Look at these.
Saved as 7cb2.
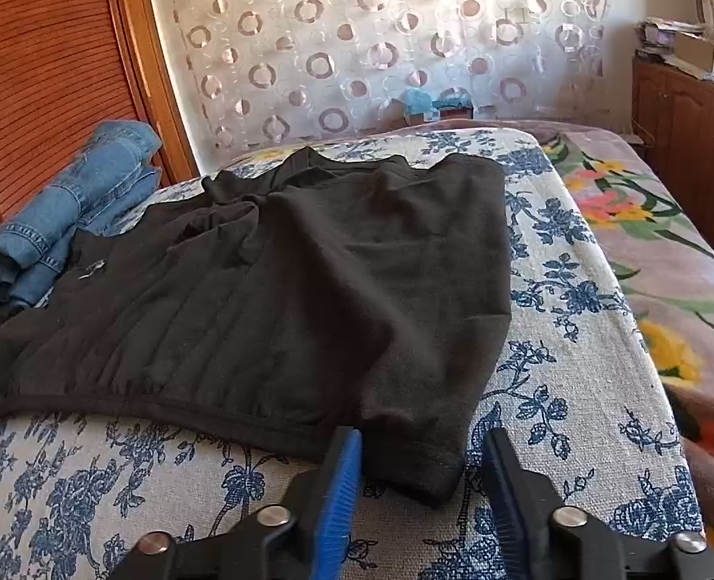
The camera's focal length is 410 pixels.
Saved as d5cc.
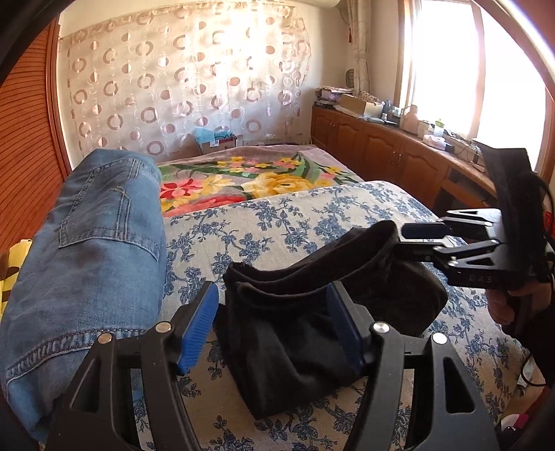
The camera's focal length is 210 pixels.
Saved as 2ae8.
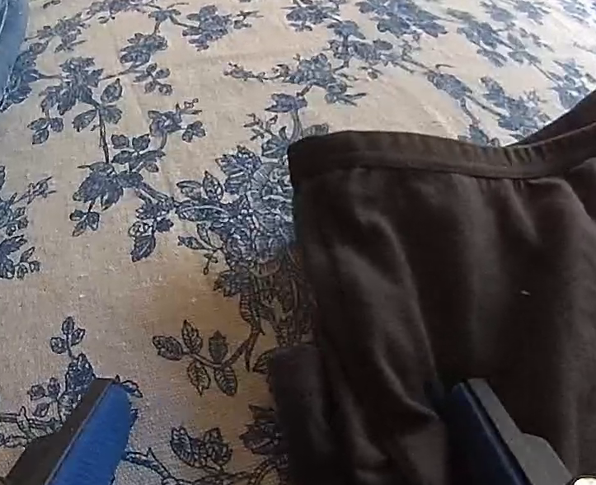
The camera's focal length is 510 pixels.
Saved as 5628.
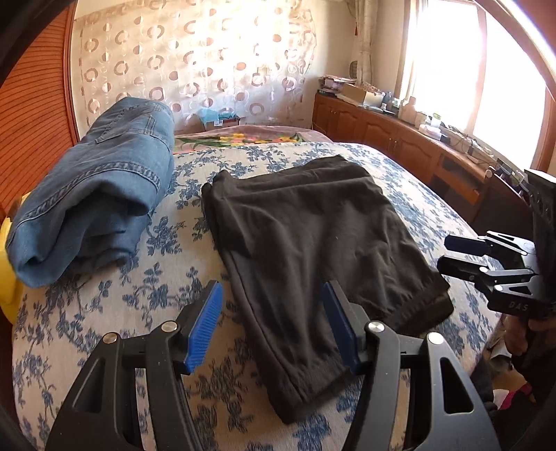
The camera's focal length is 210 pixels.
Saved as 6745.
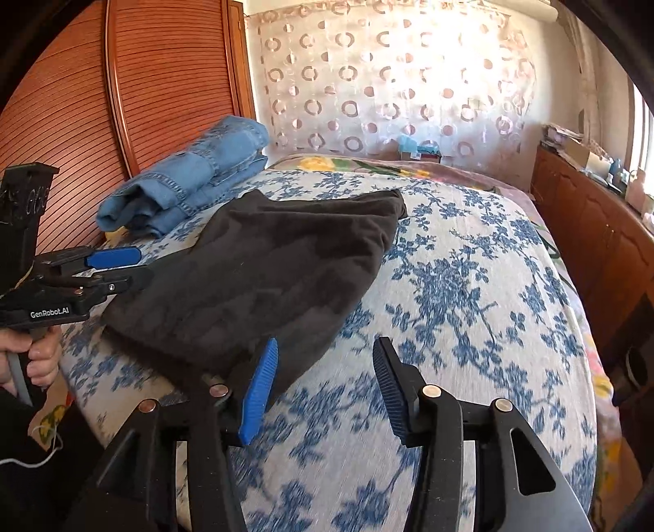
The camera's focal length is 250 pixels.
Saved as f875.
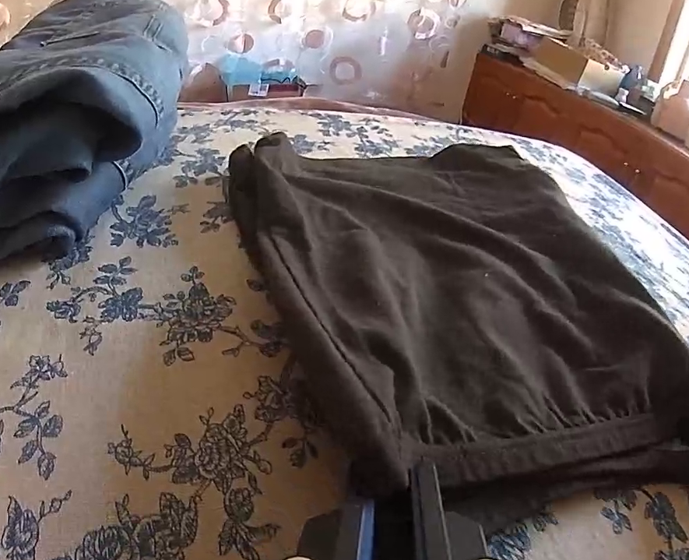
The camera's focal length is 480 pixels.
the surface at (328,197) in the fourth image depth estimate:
244 mm
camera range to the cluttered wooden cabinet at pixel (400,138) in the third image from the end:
1235 mm
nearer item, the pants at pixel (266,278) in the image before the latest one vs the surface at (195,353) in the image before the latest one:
the surface at (195,353) in the image before the latest one
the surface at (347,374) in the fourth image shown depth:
113 mm
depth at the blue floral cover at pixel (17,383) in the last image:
148 mm
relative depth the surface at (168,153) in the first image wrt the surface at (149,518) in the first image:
1195 mm
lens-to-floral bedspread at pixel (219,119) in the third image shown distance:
204 mm
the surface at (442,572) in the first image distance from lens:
146 mm
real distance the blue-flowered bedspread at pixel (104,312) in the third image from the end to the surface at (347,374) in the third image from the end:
196 mm
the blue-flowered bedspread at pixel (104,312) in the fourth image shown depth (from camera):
133 mm
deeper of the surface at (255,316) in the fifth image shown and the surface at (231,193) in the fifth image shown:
the surface at (231,193) in the fifth image shown
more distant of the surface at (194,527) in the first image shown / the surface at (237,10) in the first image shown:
the surface at (237,10) in the first image shown
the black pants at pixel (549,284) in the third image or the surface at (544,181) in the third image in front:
the black pants at pixel (549,284) in the third image
